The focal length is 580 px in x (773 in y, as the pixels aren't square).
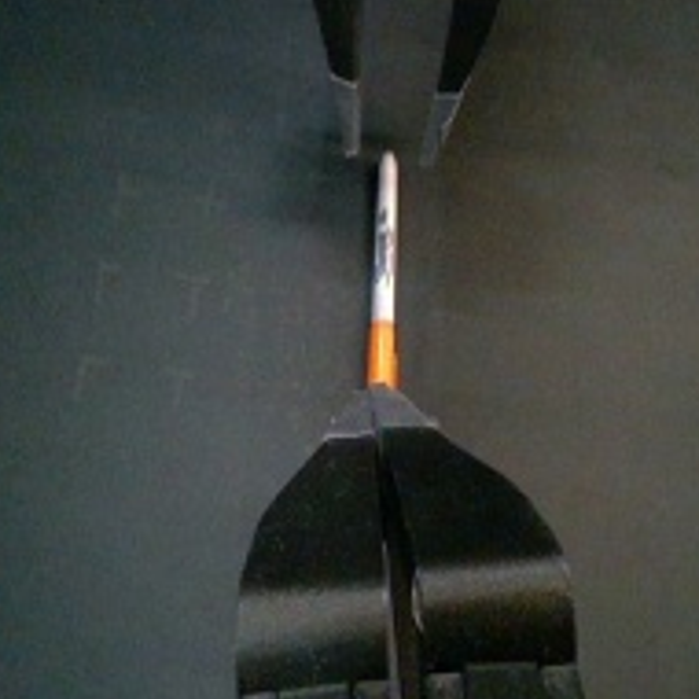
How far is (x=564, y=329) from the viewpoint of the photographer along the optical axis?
0.319 metres

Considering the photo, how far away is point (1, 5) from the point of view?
14.50 inches

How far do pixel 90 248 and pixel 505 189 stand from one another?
24.2 centimetres

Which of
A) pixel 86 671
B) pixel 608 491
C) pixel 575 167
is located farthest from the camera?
pixel 575 167

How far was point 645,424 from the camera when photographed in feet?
1.000

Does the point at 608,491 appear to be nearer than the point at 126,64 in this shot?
Yes

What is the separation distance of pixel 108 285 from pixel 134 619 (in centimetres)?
13.2

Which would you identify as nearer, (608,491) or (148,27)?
(608,491)

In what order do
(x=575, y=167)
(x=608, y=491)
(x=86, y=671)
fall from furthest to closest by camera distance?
1. (x=575, y=167)
2. (x=608, y=491)
3. (x=86, y=671)

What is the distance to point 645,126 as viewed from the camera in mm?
368

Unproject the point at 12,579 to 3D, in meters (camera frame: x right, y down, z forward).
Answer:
(-0.154, 0.079, 0.264)

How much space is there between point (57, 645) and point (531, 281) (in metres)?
0.276

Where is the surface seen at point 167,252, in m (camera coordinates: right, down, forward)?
(-0.101, -0.041, 0.320)

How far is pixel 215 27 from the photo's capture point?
37.2 centimetres

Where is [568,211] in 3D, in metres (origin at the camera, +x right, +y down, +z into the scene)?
(0.132, -0.063, 0.344)

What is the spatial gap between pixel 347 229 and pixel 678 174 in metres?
0.214

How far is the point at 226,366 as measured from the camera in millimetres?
301

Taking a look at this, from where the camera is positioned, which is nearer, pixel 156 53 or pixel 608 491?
pixel 608 491

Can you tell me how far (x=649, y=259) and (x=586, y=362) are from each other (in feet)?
0.228

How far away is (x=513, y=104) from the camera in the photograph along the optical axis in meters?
0.367

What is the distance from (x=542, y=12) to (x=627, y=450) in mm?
236

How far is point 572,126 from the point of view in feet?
1.195

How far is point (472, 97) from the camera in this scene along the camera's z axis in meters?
0.367
